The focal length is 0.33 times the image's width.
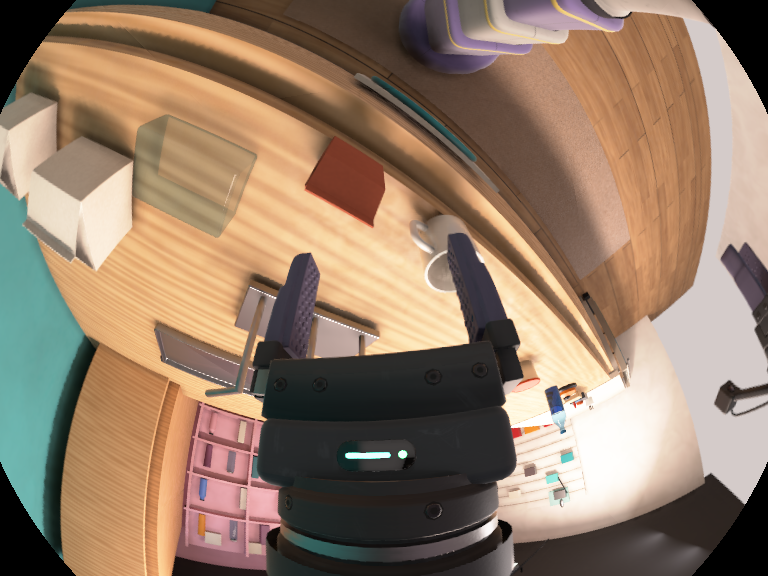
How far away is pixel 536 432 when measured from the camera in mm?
3614

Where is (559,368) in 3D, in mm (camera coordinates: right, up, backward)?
(845, -388, -978)

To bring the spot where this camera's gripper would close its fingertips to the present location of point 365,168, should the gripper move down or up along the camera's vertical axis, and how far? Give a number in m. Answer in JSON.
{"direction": "up", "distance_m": 0.120}

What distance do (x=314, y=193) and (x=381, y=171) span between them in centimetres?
12.0

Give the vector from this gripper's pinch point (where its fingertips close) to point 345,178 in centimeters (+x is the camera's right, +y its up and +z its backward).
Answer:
(-3.8, 9.5, -11.4)

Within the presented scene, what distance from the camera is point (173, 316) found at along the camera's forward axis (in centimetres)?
56.4

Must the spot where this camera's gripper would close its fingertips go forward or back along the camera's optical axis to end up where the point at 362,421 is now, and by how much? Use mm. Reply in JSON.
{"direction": "back", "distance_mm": 70}

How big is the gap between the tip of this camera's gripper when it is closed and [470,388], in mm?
85

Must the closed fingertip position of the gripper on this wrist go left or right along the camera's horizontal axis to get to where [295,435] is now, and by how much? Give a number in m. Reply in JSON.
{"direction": "left", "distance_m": 0.021}

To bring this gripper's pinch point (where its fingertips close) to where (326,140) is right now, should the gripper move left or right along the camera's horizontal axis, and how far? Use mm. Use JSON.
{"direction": "left", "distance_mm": 74}

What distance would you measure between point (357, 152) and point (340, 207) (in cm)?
11.3

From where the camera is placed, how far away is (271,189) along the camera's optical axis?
1.104 ft

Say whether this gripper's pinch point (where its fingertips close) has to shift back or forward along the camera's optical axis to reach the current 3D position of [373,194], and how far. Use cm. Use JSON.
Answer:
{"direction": "forward", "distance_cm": 13.0}

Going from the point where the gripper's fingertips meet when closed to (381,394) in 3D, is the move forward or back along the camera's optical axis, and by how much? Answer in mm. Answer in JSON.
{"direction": "back", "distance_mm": 66}

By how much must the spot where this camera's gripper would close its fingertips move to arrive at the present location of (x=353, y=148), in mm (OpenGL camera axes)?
(-37, 163, -164)

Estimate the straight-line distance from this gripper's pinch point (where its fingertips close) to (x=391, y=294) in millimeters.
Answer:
395

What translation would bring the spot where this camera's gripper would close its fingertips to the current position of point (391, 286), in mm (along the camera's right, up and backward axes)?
(17, -14, -376)

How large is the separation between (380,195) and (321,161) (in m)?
0.074

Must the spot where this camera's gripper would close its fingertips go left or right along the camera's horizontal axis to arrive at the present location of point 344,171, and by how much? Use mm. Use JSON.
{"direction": "left", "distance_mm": 39}

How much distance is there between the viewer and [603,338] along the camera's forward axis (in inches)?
68.37
